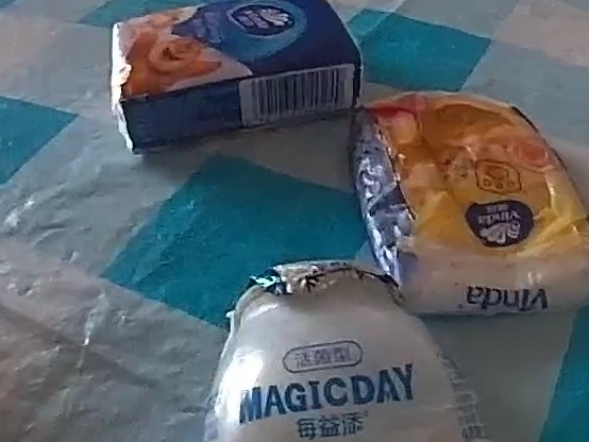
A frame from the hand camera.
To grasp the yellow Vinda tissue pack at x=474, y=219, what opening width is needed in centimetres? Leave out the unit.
5.6
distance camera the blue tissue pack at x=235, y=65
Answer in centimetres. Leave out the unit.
17.9
